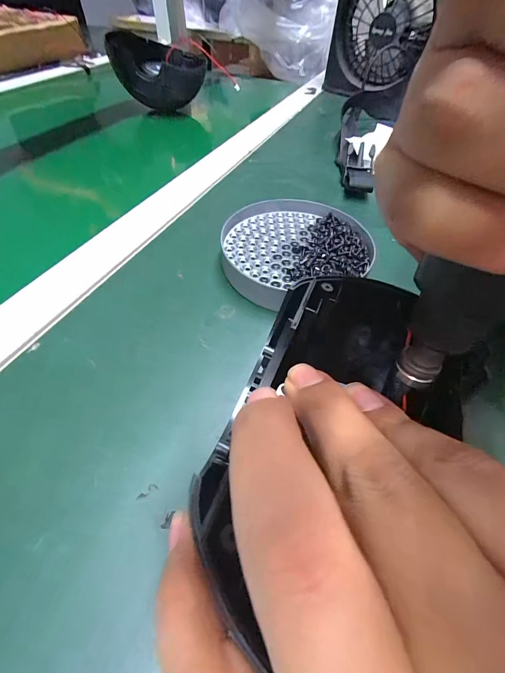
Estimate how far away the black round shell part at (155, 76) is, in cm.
43.9
